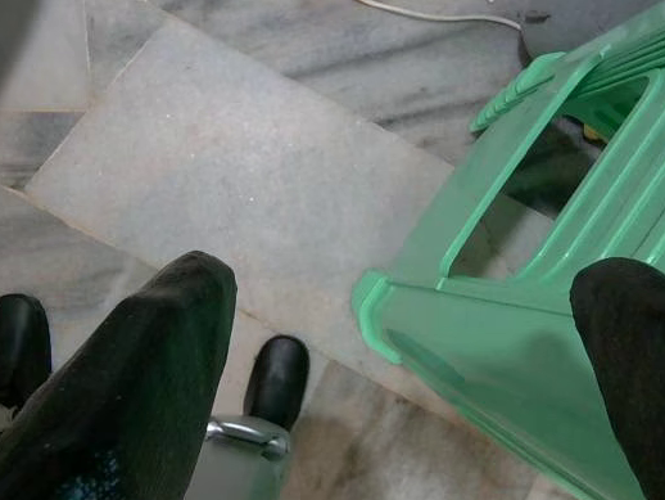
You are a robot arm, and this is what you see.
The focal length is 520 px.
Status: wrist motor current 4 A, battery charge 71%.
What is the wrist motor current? 4 A
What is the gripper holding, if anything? Nothing, its jaws are open
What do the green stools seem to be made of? Plastic
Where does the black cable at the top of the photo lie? The cable is whitish, not black; it lies on the floor
How far from the camera would you say the stacked mint-green plastic stools near <620, 196> is? 0.295 meters.
